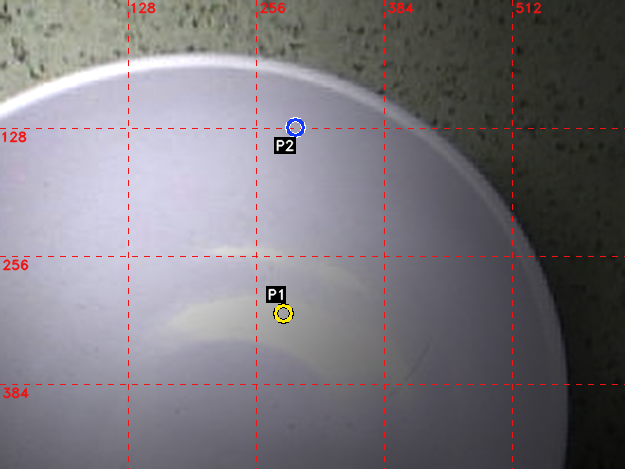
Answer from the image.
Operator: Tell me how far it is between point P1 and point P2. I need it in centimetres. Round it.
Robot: Just about 4 cm.
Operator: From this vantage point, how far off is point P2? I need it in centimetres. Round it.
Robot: Estimated at 22 cm.
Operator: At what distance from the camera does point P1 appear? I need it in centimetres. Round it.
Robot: Close to 24 cm.
